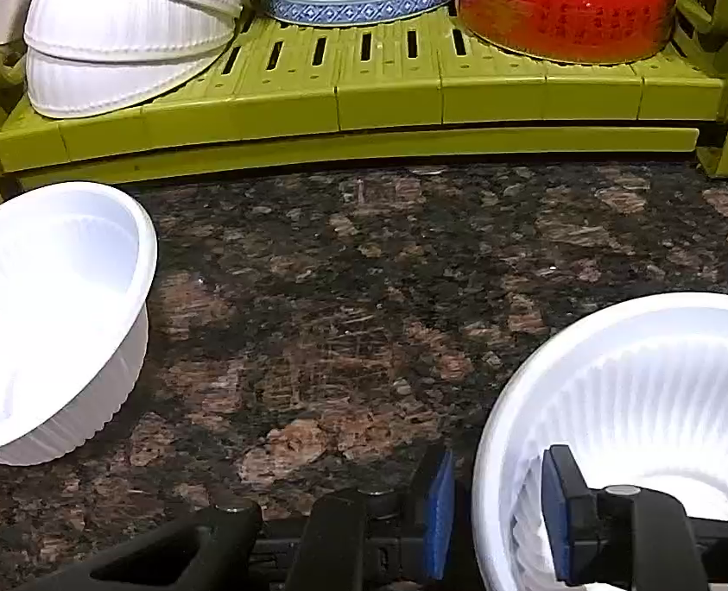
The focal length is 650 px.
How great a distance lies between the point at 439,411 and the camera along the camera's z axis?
0.754 feet

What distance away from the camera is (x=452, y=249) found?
0.932 feet

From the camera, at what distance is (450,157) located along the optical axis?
33.0cm

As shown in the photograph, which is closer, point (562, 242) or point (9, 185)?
point (562, 242)

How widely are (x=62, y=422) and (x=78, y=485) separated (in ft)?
0.16

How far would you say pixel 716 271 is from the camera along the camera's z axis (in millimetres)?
261

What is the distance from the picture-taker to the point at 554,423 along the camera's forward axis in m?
0.17

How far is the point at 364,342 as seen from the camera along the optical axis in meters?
0.26

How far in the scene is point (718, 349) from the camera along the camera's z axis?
0.547 ft

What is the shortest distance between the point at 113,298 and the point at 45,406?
0.09 meters

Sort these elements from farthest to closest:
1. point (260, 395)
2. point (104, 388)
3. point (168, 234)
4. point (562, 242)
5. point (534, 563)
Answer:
1. point (168, 234)
2. point (562, 242)
3. point (260, 395)
4. point (104, 388)
5. point (534, 563)

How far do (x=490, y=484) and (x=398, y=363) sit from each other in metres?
0.11

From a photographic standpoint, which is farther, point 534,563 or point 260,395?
point 260,395

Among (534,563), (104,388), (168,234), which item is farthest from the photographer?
(168,234)

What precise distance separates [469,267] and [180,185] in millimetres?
166

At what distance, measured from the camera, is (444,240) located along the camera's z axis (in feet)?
0.95

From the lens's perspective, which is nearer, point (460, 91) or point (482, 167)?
point (460, 91)

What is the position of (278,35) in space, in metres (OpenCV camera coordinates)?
(-0.052, -0.142, 0.337)

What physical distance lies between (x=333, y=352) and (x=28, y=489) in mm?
139

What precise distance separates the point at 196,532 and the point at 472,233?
0.732 feet

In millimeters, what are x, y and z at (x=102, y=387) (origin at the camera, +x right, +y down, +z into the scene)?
(-87, 29, 199)

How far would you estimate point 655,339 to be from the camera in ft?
0.56

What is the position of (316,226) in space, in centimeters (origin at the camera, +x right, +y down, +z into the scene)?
(-2.3, -3.2, 30.4)
